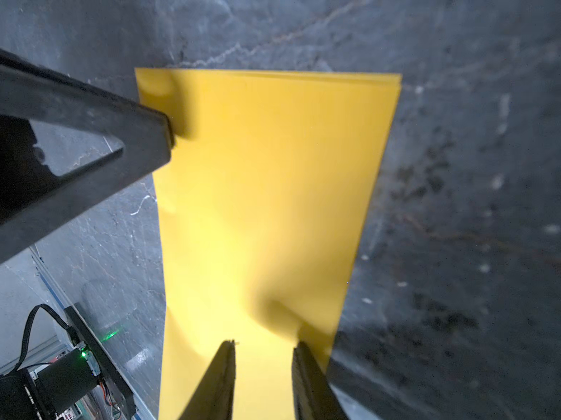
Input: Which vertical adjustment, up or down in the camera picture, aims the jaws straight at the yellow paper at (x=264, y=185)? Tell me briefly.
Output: Up from the camera's view.
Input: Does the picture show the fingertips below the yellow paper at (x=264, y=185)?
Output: Yes.
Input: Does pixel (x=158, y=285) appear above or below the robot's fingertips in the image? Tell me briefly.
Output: In the image, pixel (x=158, y=285) is above the robot's fingertips.
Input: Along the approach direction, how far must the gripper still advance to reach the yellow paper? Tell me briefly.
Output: 13 mm along the approach axis.
